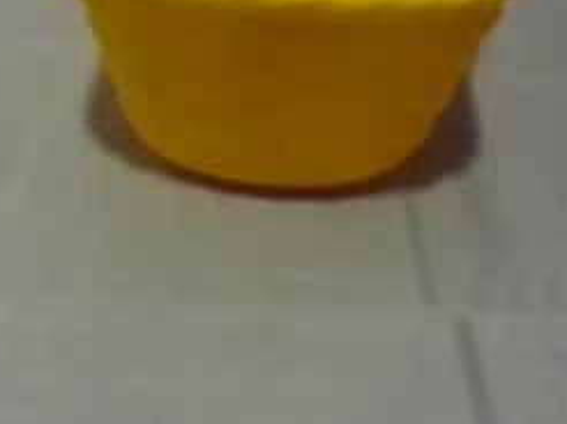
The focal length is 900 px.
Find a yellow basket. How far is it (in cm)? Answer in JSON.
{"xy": [293, 14], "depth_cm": 29.8}
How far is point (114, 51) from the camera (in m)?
0.341
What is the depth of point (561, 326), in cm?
35.5
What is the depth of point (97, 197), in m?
0.377
